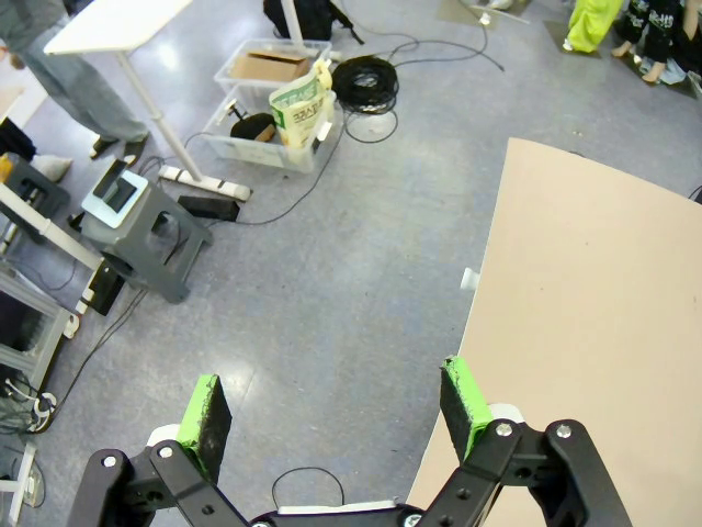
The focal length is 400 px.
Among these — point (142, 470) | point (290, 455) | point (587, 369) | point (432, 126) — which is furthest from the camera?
point (432, 126)

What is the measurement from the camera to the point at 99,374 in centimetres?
151.1

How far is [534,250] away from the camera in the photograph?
45.2 centimetres

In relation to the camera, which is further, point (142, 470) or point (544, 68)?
point (544, 68)

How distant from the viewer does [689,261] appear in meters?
0.412

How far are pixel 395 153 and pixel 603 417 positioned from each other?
4.885 ft

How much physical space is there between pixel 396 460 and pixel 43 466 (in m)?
1.730

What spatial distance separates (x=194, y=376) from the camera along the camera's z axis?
56.36 inches

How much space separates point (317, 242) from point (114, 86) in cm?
217.9

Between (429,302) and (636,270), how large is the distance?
3.271ft

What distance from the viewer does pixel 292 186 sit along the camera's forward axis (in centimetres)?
170.2

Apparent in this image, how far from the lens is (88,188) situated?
80.76 inches

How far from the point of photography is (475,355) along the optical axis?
1.358ft

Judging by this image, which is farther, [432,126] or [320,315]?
[432,126]

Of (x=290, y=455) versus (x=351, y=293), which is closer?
(x=290, y=455)

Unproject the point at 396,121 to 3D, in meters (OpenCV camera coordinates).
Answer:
(0.214, -0.686, 1.763)

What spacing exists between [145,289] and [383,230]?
42.68 inches

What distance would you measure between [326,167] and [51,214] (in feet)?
5.921

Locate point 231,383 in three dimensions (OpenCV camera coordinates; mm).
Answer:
(-441, 427, 1396)

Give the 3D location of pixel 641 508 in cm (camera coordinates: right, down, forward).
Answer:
(33.3, 27.5, 30.5)

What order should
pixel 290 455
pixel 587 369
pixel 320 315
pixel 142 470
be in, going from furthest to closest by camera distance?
pixel 320 315, pixel 290 455, pixel 587 369, pixel 142 470

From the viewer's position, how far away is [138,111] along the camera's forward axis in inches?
85.27

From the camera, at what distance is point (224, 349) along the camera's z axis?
1.454 m
